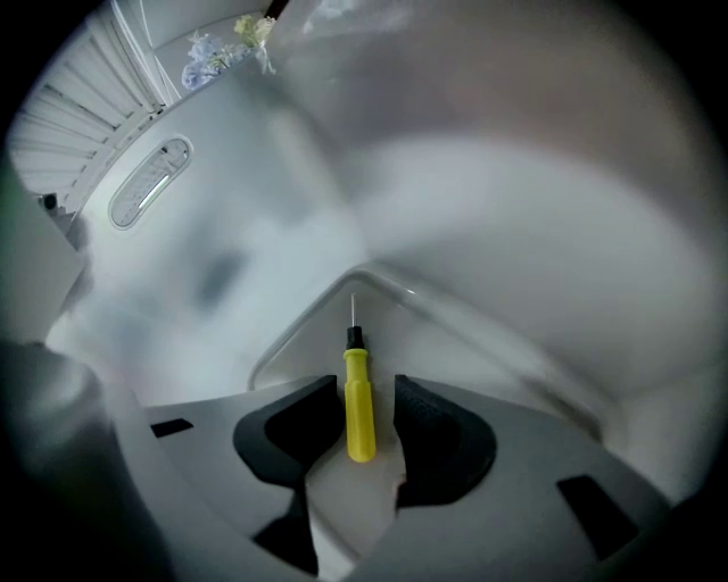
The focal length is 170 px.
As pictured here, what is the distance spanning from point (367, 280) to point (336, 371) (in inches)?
4.08

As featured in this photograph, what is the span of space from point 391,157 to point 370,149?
0.162ft

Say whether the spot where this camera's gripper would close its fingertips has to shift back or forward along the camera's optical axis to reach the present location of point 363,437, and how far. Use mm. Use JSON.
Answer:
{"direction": "back", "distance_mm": 23}

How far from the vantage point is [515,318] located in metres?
0.11

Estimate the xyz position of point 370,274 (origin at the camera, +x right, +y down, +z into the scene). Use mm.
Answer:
(6, -22, 198)

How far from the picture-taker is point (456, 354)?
0.13m

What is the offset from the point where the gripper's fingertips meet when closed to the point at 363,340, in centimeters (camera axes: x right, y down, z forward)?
(0.6, -0.8, 5.3)

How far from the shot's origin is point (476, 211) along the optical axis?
17.3 cm

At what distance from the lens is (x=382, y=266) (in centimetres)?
19.1

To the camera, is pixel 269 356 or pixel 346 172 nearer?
pixel 269 356

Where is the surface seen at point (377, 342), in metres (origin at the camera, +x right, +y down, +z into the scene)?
(0.011, 0.045, 0.155)

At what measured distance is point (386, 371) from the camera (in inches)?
5.42

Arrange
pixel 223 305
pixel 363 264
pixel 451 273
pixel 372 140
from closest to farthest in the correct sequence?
pixel 451 273, pixel 363 264, pixel 372 140, pixel 223 305

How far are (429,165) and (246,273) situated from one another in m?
0.41

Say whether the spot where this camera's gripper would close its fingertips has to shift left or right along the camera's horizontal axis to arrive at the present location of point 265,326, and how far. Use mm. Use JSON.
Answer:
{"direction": "left", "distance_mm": 129}

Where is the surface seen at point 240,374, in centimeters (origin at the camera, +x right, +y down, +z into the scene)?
(-16.2, 10.6, 18.5)

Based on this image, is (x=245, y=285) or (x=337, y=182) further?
(x=337, y=182)

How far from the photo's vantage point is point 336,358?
0.16 meters

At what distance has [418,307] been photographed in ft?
0.53

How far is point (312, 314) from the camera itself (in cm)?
20.0

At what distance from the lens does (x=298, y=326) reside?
196mm

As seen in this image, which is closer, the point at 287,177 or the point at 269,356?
the point at 269,356

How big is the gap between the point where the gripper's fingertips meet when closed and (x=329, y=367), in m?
0.06

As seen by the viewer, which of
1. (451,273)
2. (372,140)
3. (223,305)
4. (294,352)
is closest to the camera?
(451,273)

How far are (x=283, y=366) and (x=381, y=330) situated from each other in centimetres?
11.7

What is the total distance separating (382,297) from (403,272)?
3.4 centimetres

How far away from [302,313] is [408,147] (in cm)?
31.1
